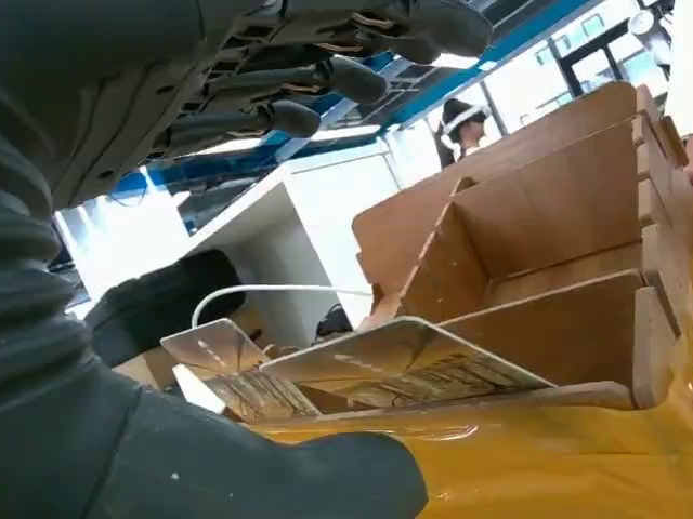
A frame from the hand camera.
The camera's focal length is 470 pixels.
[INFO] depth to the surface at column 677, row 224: 135 millimeters
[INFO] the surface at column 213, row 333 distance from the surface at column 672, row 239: 146 millimeters
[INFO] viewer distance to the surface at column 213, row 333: 160 millimeters
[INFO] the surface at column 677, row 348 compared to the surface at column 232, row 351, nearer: The surface at column 677, row 348
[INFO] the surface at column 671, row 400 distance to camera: 82 millimeters
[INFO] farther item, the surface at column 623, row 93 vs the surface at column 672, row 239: The surface at column 623, row 93
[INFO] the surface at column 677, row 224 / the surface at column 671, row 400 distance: 76 millimeters
